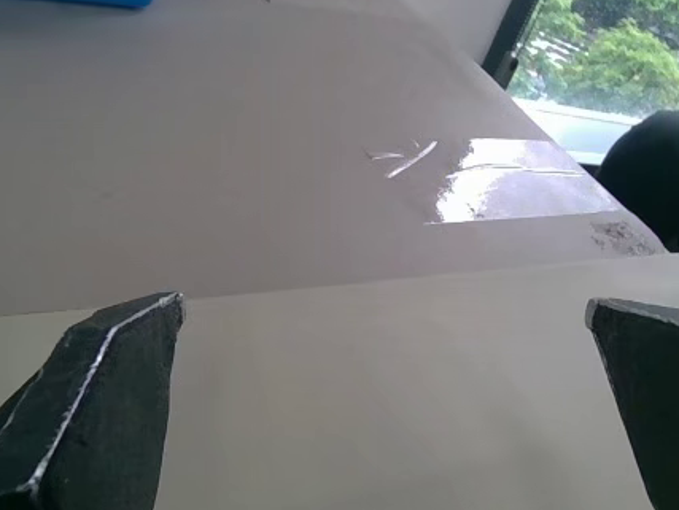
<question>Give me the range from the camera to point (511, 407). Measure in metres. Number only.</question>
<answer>0.162</answer>
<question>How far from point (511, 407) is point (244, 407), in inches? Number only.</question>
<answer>2.8</answer>
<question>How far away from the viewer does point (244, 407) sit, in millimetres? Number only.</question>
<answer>136</answer>
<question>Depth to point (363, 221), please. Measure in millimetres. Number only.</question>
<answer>217</answer>
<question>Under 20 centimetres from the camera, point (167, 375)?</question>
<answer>yes</answer>
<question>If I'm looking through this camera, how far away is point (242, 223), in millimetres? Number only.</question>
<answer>196</answer>
